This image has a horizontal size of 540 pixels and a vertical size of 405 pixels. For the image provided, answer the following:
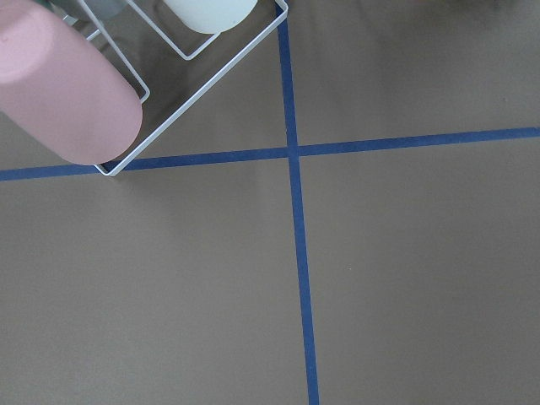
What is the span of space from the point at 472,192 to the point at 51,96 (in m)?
0.35

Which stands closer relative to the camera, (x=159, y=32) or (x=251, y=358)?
(x=159, y=32)

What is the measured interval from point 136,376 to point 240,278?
0.439 feet

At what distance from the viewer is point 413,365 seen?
14.57 inches

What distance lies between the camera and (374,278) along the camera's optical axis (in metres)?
0.37

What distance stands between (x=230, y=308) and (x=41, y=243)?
0.605 feet

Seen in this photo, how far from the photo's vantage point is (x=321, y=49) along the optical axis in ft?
1.20

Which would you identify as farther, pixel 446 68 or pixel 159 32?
pixel 446 68

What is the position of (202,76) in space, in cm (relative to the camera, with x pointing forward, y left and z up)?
(36.2, 6.3, 11.9)

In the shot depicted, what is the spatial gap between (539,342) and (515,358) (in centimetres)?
2.8

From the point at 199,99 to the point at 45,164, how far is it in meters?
0.15

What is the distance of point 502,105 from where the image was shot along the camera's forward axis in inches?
14.53

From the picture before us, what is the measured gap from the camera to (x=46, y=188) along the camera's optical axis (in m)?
0.36

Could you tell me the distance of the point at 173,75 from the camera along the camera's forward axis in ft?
1.19

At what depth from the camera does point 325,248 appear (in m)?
0.37

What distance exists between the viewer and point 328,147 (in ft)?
1.20

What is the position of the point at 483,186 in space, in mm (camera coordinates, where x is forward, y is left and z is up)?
(370, -200, 18)

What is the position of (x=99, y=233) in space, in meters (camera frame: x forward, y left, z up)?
(0.362, 0.157, -0.026)

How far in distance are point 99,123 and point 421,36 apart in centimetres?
29.4

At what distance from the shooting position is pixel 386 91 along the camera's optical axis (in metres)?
0.37
